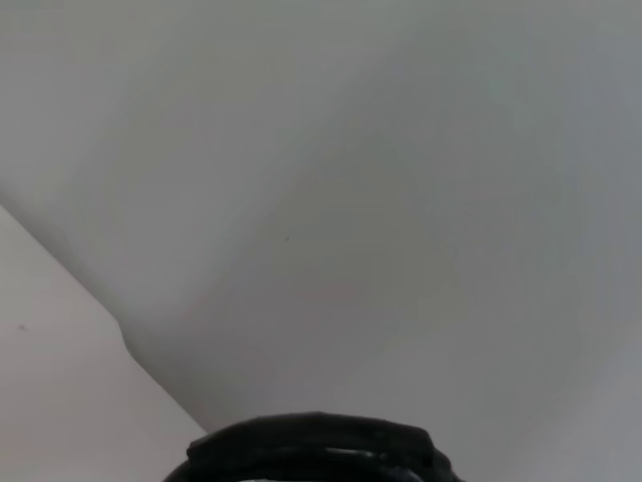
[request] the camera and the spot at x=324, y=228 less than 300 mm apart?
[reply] no
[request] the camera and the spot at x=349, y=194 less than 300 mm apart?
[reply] no
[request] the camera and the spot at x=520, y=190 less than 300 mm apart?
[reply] no
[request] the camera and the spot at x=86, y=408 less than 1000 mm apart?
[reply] yes
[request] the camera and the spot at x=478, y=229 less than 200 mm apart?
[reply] no
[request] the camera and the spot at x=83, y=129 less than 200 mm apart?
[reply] no
